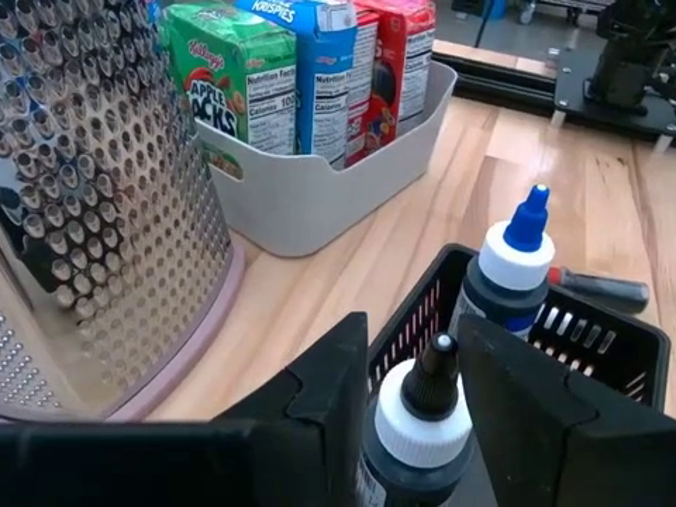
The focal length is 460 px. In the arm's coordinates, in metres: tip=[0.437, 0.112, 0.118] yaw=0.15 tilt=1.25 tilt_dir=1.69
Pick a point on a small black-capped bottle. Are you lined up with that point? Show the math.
Small black-capped bottle: at (416, 424)
Spot straight below the gripper: (406, 380)
Gap right in the image ≈ 0.004 m
Gap up in the image ≈ -0.006 m
Image right, in the arm's axes = (cos(yaw), sin(yaw)) = (cos(0.15), sin(0.15)) = (0.989, 0.149)
Image up, in the arm's axes = (-sin(yaw), cos(yaw)) = (-0.149, 0.989)
Move = gap right * image right + gap up * image up = 0.004 * (0.989, 0.149) + (-0.006) * (-0.149, 0.989) = (0.005, -0.005) m
Target = tip + move = (0.437, 0.112) + (0.005, -0.005) = (0.442, 0.107) m
Length of the move = sqrt(0.005^2 + (-0.005)^2) = 0.007 m
Lined up (within 0.02 m)? 0.007 < 0.02, so yes
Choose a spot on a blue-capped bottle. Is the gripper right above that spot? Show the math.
Blue-capped bottle: at (511, 261)
Spot straight below the gripper: (406, 380)
Gap right in the image ≈ 0.043 m
Gap up in the image ≈ 0.060 m
Image right, in the arm's axes = (cos(yaw), sin(yaw)) = (cos(0.15), sin(0.15)) = (0.989, 0.149)
Image up, in the arm's axes = (-sin(yaw), cos(yaw)) = (-0.149, 0.989)
Move = gap right * image right + gap up * image up = 0.043 * (0.989, 0.149) + 0.060 * (-0.149, 0.989) = (0.034, 0.066) m
Target = tip + move = (0.437, 0.112) + (0.034, 0.066) = (0.471, 0.178) m
Length of the move = sqrt(0.034^2 + 0.066^2) = 0.074 m
Lined up (within 0.02 m)? 0.074 >= 0.02, so no
